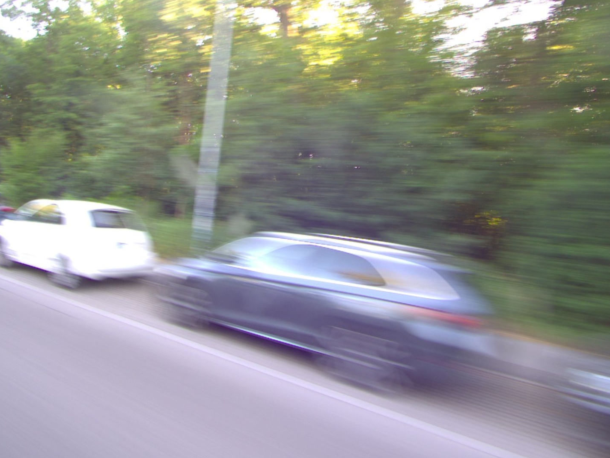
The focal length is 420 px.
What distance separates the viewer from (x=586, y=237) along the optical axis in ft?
25.3

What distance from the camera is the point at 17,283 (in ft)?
24.0

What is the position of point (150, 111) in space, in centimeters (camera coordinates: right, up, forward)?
(-516, 377, 1390)

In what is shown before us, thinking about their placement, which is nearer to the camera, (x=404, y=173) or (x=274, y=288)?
(x=274, y=288)

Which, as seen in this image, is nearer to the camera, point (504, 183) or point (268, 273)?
point (268, 273)

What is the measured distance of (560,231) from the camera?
317 inches

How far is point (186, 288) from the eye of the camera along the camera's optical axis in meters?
5.75

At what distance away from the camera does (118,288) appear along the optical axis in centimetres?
792

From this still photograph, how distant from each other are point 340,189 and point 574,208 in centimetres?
492

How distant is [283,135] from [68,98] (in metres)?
21.5

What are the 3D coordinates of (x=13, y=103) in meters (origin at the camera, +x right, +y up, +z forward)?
(-19.25, 7.96, 27.15)

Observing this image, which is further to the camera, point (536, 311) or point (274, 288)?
point (536, 311)

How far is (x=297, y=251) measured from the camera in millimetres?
4993

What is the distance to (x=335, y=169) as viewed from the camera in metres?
9.68

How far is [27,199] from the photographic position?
57.2 ft

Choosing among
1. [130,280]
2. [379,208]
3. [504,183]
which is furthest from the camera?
[504,183]

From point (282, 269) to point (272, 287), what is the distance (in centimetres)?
24

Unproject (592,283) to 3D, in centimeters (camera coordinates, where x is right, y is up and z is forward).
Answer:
(487, -89, 736)

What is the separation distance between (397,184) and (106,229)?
6.31 m

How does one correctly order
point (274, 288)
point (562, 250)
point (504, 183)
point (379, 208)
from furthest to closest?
point (504, 183), point (379, 208), point (562, 250), point (274, 288)

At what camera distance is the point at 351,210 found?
10911mm

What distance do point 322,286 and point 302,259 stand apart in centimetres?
46

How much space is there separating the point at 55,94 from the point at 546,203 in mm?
27535
